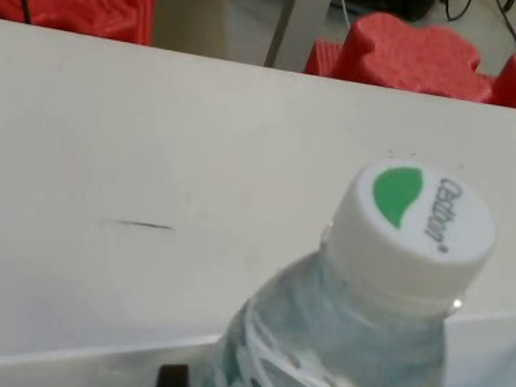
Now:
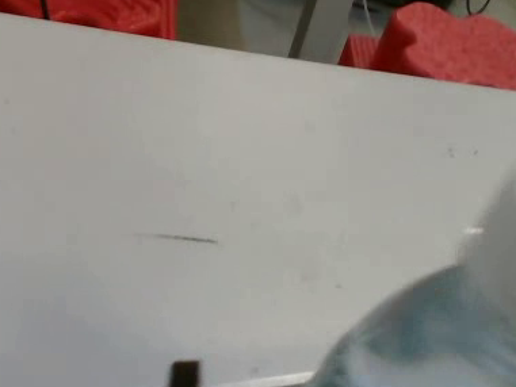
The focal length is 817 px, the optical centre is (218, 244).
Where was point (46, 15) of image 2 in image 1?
[27, 18]
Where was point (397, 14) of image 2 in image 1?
[358, 24]
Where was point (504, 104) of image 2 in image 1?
[445, 112]
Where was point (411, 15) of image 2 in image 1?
[370, 25]
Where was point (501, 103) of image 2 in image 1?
[442, 110]
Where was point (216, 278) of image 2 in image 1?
[168, 261]
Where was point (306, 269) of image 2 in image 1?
[251, 256]
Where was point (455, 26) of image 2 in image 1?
[412, 36]
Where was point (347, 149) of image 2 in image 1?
[296, 149]
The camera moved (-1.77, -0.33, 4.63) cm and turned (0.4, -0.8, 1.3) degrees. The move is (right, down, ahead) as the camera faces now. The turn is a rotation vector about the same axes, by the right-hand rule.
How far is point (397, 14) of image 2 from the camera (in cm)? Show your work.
Same point in image 1: (358, 24)
Lens distortion: small
Without the rotation = (358, 24) rotated by (-0.4, 0.8, -1.3) degrees = (365, 26)
Shift in x = 365 - 397 = -32 px
Pixels from centre = 365 - 218 = 147 px
Depth = (focal length · move right - pixels from centre · move ahead) / shift = (817 · (-1.77) - 147 · 4.63) / (-32) = (-1446.09 - 680.61) / (-32) = -2126.7 / (-32) = 66.5 cm
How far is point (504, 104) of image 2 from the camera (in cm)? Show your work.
Same point in image 1: (445, 112)
Lens distortion: small
Without the rotation = (445, 112) rotated by (-0.4, 0.8, -1.3) degrees = (454, 112)
Shift in x = 454 - 504 = -50 px
Pixels from centre = 454 - 218 = 236 px
Depth = (focal length · move right - pixels from centre · move ahead) / shift = (817 · (-1.77) - 236 · 4.63) / (-50) = (-1446.09 - 1092.68) / (-50) = -2538.77 / (-50) = 50.8 cm
